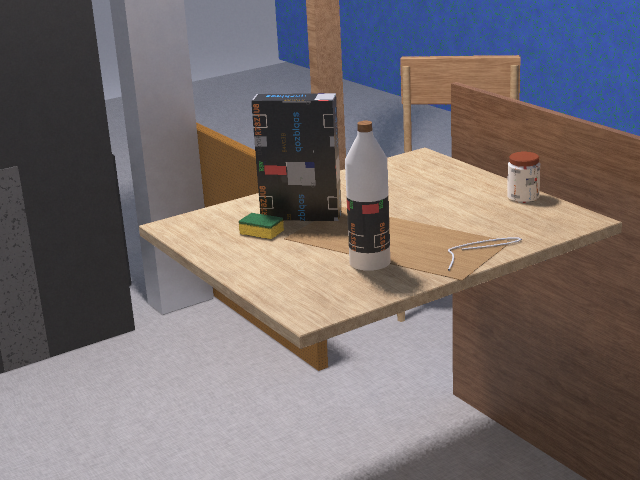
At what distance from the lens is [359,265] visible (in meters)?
2.348

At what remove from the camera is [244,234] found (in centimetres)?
256.4

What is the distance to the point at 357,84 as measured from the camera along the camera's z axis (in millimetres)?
6847

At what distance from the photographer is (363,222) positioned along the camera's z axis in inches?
90.68

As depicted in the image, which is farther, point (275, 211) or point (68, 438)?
point (68, 438)

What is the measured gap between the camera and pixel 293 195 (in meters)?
2.598

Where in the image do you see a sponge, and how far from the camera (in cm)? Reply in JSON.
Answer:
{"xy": [261, 225], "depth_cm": 252.8}

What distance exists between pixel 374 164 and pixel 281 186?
39.4 cm

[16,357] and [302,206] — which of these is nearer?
[302,206]

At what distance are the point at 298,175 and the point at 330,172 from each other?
0.076 meters

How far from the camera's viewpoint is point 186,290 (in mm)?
4094

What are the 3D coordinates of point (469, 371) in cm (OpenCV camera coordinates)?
(45.1, 39.7, 335.4)

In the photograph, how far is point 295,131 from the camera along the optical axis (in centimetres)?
253.4

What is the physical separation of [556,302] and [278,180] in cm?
85.6

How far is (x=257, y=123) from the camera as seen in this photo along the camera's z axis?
2541 millimetres

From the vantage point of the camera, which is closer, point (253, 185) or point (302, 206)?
point (302, 206)

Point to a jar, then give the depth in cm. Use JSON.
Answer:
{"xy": [523, 177], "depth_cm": 262.4}

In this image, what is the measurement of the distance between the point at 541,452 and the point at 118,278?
5.188ft

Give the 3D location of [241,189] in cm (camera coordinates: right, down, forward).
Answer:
(-26.5, -17.1, 376.0)
